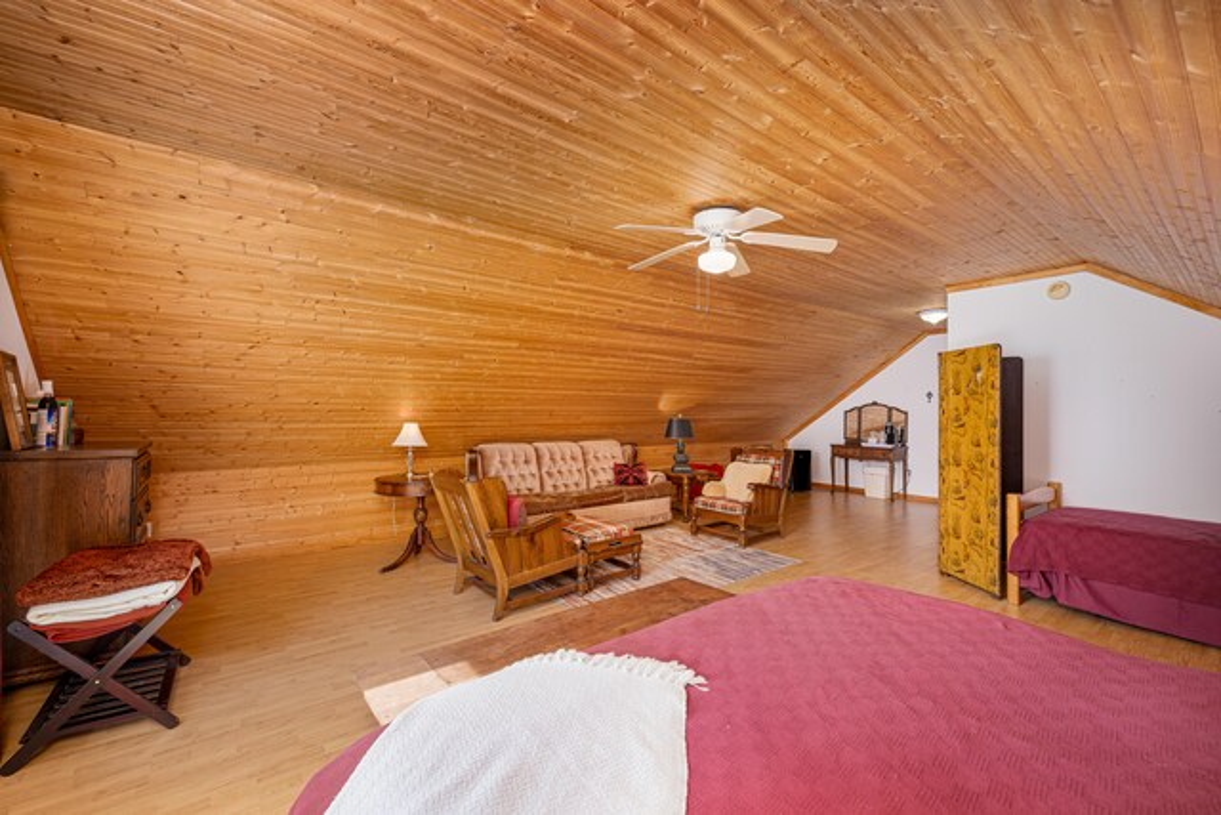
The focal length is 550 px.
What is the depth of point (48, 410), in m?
3.010
